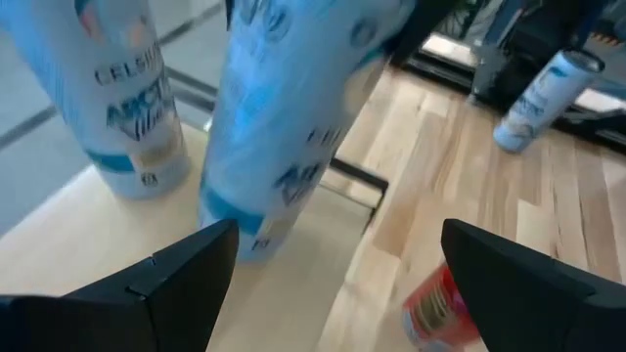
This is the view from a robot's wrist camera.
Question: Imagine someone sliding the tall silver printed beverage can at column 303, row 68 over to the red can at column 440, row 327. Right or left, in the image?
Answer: Right

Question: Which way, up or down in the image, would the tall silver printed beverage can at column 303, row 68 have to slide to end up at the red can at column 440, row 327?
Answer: Down

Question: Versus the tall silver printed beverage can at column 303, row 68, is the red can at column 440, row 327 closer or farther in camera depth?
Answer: Farther

